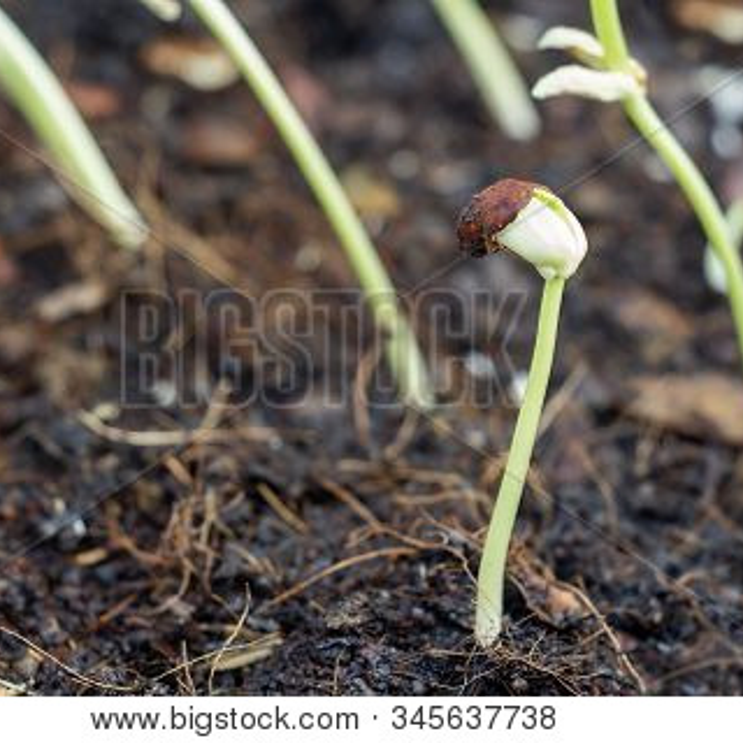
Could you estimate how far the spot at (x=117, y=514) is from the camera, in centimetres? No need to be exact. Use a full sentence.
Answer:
From where the picture was taken, the spot at (x=117, y=514) is about 26 cm away.
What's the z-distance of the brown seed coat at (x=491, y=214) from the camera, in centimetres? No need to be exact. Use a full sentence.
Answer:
The z-distance from the camera to the brown seed coat at (x=491, y=214) is 21 cm.
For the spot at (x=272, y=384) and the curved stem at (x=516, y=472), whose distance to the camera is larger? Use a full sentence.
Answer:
Looking at the spot at (x=272, y=384) and the curved stem at (x=516, y=472), the one further back is the spot at (x=272, y=384).
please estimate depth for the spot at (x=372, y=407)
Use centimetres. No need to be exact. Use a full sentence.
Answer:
The spot at (x=372, y=407) appears at a camera distance of 28 cm.
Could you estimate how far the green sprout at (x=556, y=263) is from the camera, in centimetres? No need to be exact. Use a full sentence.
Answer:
The camera depth at the green sprout at (x=556, y=263) is 21 cm.
